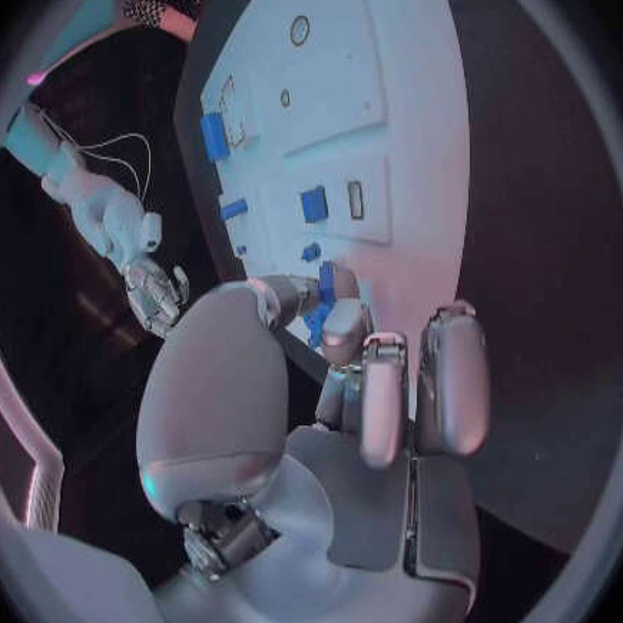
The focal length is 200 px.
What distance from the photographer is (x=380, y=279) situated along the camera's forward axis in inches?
6.27

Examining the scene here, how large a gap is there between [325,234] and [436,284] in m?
0.107

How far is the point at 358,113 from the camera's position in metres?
0.101

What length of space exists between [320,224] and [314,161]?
0.047 meters

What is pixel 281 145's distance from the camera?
163 mm

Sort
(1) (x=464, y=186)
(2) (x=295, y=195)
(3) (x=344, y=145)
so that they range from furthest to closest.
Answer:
(2) (x=295, y=195)
(3) (x=344, y=145)
(1) (x=464, y=186)

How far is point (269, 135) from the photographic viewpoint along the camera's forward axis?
16.8 cm

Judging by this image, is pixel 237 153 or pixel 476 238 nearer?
pixel 476 238

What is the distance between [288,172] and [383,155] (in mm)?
103

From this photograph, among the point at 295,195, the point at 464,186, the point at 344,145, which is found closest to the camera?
the point at 464,186

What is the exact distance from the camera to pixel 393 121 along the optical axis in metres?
0.094

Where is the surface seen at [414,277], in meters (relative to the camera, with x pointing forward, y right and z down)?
(0.133, 0.077, -0.021)

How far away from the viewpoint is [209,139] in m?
0.218

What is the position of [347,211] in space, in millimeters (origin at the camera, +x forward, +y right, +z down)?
(146, 29, -64)

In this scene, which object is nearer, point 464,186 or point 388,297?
point 464,186

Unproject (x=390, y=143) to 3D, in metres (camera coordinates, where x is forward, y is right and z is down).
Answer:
(0.102, 0.051, -0.087)

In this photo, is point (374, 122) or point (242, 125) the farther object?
point (242, 125)

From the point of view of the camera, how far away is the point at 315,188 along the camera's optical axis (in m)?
0.155

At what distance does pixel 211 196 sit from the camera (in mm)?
398

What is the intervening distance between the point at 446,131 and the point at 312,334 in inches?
8.60

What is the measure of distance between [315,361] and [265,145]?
11.40 inches

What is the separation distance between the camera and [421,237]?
0.381 feet

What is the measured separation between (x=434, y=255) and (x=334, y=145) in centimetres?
9.9
